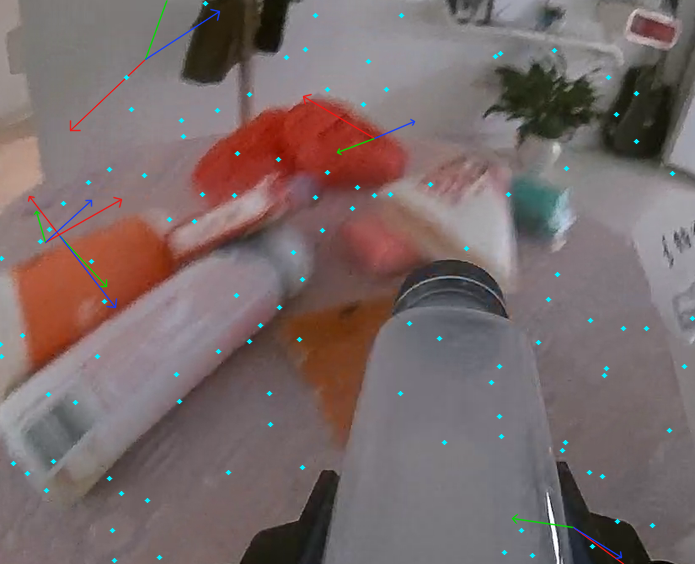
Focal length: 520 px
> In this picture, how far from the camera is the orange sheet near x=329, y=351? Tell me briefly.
25.1 cm, roughly.
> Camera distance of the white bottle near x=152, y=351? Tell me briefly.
Approximately 20.1 cm.
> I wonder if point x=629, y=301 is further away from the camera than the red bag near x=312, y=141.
no
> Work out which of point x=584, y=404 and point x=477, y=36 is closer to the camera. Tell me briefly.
Point x=584, y=404, I think.
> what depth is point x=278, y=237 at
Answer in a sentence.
I'd say 26.0 cm.
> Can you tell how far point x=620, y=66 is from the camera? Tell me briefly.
About 214.0 cm from the camera.
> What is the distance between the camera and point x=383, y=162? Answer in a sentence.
Its depth is about 35.7 cm.
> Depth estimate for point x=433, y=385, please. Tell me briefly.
About 11.8 cm.
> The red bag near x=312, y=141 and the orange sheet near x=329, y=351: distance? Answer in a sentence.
That's roughly 16.6 cm.
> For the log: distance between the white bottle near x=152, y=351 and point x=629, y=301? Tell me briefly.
Straight line: 27.8 cm.
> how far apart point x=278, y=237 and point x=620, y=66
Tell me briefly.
Approximately 253.1 cm.
